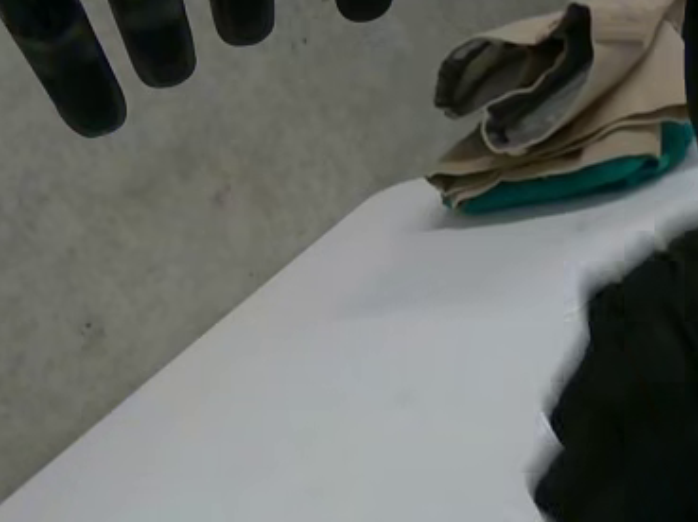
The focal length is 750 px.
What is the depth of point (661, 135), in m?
0.575
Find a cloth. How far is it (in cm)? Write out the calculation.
Pixel: (577, 87)
Edges: (548, 15), (570, 172)
Size in the image = √((570 − 548)² + (172 − 15)²) = 159 px
Real size ≈ 12.2 cm
Distance = focal length × real size ÷ size in the image = 750 × 12.2 ÷ 159 = 57.5 cm
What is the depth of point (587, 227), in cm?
56.4
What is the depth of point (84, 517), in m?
0.511
